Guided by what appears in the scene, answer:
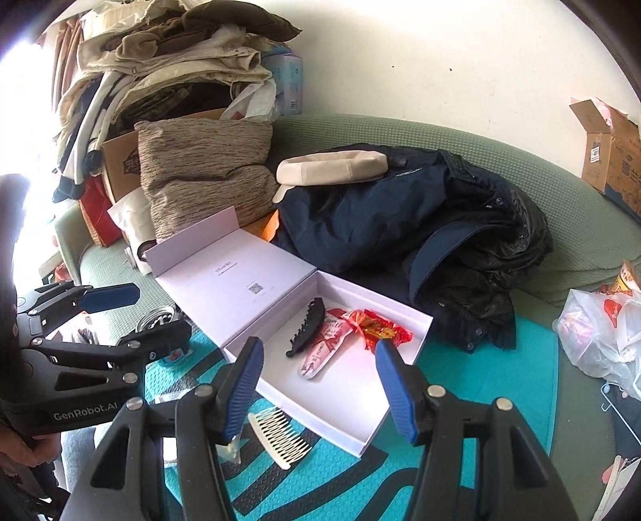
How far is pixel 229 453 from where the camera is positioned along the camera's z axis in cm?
23.0

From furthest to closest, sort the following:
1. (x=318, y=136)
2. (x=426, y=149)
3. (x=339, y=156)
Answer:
(x=318, y=136)
(x=339, y=156)
(x=426, y=149)

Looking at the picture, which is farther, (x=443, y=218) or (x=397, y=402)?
(x=443, y=218)

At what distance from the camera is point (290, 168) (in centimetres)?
42.0

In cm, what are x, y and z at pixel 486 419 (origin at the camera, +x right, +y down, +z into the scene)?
(5.9, 5.0, 6.0)

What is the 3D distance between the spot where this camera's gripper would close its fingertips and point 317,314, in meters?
0.280

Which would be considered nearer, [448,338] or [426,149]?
[448,338]

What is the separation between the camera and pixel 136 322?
421 mm

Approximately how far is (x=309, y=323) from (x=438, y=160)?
1.154ft

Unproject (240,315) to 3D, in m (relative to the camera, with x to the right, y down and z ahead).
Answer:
(-0.117, 0.058, 0.354)

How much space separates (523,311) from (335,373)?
0.465 metres

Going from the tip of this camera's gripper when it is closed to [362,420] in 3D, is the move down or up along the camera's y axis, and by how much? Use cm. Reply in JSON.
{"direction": "down", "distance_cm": 15.3}

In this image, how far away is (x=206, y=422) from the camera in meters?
0.063

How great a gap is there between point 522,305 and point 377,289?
0.399m

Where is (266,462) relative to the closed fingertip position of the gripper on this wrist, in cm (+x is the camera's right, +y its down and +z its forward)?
(-6.6, 19.4, 10.7)

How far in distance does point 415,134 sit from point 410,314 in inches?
16.90

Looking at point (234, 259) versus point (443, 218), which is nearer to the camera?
point (443, 218)

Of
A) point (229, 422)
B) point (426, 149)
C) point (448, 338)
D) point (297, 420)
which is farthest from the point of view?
point (426, 149)

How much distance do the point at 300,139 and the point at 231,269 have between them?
0.460 meters

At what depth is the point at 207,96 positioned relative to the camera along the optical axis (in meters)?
0.523

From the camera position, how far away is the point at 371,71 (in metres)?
0.559

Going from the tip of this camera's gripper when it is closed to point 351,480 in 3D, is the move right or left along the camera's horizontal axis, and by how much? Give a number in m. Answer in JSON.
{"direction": "right", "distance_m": 0.038}

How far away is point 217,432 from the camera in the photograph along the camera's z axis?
0.062 metres

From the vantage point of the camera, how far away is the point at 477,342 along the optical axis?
1.155 feet

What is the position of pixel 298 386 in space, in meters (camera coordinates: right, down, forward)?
(-0.029, 0.156, 0.326)

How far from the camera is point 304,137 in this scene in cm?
63.8

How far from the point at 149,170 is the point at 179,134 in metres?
0.104
